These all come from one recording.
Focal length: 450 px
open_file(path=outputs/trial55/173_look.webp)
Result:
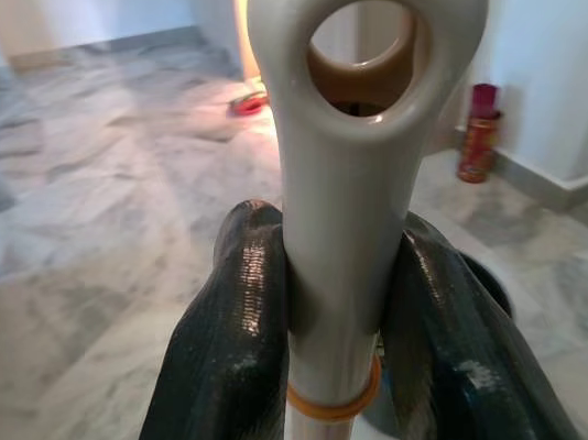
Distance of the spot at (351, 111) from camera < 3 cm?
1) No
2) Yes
1)
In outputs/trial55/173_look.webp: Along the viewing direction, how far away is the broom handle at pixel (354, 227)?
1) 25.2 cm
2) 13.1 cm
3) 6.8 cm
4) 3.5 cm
3)
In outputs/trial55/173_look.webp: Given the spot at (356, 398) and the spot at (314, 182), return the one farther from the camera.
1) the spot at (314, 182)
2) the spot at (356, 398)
2)
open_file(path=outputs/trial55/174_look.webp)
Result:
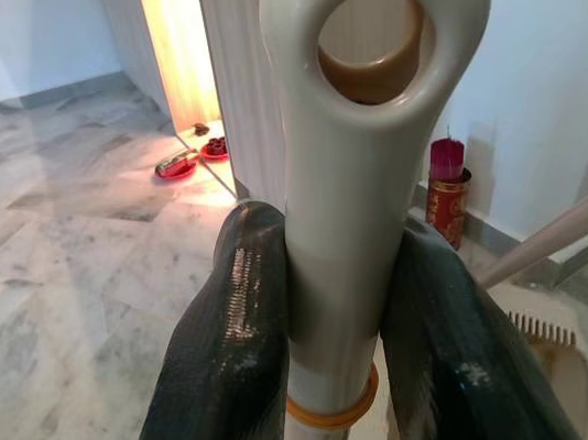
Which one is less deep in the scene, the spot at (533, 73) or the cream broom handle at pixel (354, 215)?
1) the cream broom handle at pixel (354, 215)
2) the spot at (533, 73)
1)
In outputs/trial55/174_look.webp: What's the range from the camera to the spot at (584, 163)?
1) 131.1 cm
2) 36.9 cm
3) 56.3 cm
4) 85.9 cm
4)
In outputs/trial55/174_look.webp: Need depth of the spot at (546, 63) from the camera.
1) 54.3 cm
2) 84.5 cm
2)
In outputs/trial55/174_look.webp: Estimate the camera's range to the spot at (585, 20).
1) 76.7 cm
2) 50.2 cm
1)
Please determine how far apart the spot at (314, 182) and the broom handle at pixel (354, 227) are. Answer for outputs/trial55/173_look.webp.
0.9 cm.
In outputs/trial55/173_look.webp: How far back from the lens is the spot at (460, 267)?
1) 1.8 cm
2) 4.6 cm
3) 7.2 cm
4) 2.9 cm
3)
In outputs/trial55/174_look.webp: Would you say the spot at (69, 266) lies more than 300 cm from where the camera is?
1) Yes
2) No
2)
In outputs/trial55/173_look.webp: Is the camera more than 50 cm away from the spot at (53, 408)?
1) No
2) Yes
2)
